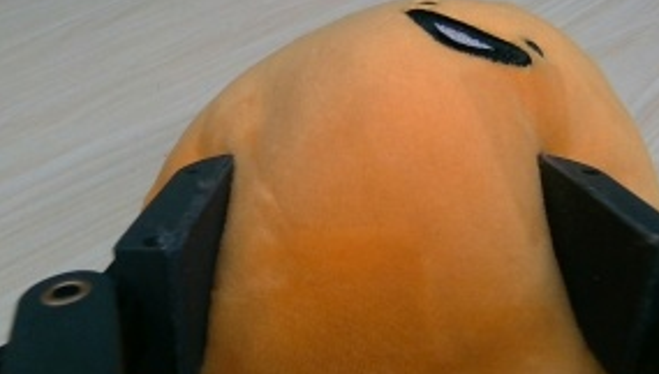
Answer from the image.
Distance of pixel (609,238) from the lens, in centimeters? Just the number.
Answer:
7.6
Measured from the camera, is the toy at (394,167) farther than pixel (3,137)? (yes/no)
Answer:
no
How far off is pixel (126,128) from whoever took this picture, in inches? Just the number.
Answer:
9.8
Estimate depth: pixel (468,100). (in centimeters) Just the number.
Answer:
8.9
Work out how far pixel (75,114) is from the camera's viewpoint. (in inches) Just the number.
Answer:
10.2
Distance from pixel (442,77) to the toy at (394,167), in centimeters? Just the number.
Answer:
2.0
